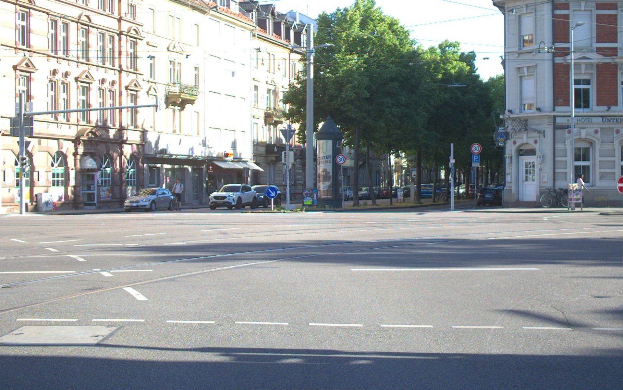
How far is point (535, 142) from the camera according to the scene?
58943 mm

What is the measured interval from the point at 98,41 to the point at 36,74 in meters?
8.11

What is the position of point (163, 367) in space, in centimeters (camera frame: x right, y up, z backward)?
(-112, -134, -850)

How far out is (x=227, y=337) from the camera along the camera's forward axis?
991 cm

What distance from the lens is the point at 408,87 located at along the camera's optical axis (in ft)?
227

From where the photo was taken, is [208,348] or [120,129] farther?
[120,129]

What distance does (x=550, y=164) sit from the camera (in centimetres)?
5773

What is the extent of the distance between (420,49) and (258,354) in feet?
205

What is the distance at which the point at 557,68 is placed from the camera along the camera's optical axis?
2266 inches

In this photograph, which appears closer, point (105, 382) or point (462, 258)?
point (105, 382)

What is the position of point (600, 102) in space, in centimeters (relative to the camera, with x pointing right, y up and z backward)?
(1511, 454, -5764)

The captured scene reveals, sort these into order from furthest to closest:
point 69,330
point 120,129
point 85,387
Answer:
point 120,129 > point 69,330 > point 85,387

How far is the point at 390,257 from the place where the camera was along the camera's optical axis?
19.4 m

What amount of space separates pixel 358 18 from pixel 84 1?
54.7ft

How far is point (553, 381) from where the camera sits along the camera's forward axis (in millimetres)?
8259

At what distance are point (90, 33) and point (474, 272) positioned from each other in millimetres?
55111

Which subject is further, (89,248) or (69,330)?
(89,248)

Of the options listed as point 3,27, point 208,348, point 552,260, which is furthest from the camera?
point 3,27

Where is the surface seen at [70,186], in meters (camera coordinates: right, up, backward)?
(-14.25, 0.28, -66.27)

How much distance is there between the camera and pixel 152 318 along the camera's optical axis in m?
11.1

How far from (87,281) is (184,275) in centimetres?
141

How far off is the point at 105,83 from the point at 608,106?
102 ft

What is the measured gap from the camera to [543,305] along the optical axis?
12.8 metres
